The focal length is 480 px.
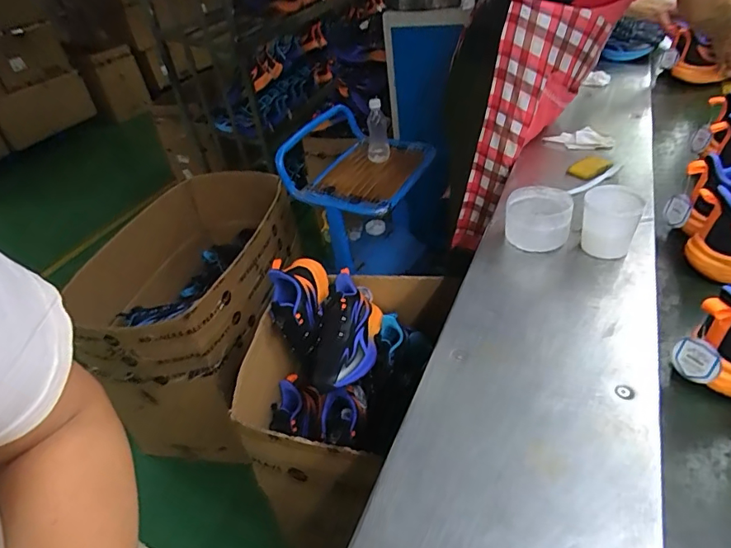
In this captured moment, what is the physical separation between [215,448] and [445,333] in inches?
34.72

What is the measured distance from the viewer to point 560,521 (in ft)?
1.332

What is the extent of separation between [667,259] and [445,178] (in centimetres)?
79.0

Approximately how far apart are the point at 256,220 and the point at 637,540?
4.445 ft

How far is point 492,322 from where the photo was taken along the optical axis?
606 mm

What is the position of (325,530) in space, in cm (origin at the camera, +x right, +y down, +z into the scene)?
(-6.8, 43.4, 80.7)

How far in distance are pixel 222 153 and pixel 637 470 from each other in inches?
74.69

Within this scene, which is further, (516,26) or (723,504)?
(516,26)

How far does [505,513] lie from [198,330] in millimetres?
776

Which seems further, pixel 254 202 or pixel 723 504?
pixel 254 202

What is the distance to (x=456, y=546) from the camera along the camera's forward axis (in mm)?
400

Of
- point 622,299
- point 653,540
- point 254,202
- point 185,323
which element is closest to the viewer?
point 653,540

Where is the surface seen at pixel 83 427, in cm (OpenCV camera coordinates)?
(-16.6, 9.1, 28.1)

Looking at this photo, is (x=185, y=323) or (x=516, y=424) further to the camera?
(x=185, y=323)

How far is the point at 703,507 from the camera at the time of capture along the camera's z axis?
0.419 m

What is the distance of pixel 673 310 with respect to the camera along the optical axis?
24.30 inches

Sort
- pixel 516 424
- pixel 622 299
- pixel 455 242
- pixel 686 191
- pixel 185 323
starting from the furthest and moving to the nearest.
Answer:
pixel 455 242 > pixel 185 323 > pixel 686 191 > pixel 622 299 > pixel 516 424

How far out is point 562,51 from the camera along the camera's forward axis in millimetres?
870

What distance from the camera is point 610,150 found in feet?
3.024

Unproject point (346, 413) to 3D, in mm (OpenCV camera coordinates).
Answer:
(-37, 267, 914)

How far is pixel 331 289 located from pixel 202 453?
629mm

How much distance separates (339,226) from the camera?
1333 millimetres

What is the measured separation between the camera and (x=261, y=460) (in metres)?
0.790
